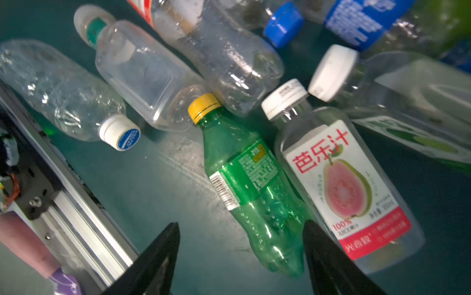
> For a viewer looking at a mirror reflection of this photo, which item sits on the right-hand side, the guava-label bottle at (338, 184) or the green bottle at (254, 184)?
[A] the green bottle [B] the guava-label bottle
A
> Spin the picture a full turn in its own plane. Which side of the guava-label bottle at (338, 184) is the green bottle at (254, 184) on then, left or right?
[A] right [B] left
B
